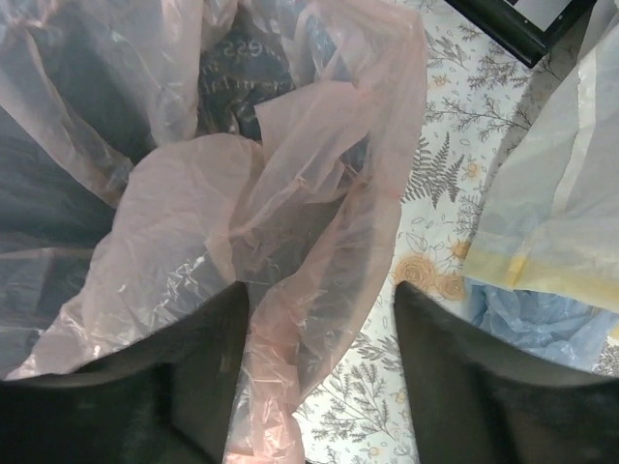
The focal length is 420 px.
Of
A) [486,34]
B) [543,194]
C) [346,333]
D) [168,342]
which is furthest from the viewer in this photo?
[486,34]

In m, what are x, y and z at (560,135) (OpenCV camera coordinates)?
(0.197, -0.076, 0.320)

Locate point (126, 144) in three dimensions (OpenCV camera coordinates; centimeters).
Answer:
(-11.8, -5.6, 27.2)

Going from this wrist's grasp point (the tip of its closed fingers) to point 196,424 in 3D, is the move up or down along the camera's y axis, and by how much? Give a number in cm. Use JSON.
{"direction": "down", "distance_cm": 2.1}

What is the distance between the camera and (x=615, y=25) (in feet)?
0.898

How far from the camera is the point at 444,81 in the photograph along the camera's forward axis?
42.0 cm

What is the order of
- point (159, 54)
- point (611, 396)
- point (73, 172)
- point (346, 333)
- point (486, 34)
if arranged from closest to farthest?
point (611, 396), point (346, 333), point (159, 54), point (73, 172), point (486, 34)

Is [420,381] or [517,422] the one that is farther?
[420,381]

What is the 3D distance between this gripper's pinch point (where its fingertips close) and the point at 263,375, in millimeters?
39

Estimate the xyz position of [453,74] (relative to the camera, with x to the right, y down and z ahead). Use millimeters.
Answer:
(145, -159, 418)

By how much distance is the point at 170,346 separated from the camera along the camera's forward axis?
86mm

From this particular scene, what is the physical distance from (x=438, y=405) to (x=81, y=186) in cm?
26.8

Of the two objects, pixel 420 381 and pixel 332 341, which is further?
pixel 332 341

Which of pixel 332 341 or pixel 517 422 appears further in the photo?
pixel 332 341

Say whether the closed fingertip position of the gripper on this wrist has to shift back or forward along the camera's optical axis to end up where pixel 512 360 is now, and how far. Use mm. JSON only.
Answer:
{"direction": "back", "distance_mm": 75}

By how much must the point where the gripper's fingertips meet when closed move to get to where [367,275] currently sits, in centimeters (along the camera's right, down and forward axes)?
(1.6, -0.4, -0.2)

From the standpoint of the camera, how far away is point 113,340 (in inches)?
6.58

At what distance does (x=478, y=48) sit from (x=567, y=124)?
0.477 ft

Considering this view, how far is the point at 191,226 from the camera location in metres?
0.162

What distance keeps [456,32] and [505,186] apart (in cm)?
17.1

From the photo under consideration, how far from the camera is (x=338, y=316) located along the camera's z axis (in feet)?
0.492

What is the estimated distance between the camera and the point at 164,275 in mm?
163

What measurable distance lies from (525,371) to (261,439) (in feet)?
0.390

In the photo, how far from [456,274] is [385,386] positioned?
0.140 m

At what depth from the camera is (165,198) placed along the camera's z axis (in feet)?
0.558

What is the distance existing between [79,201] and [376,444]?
37.1 centimetres

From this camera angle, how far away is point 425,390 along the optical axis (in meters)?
0.102
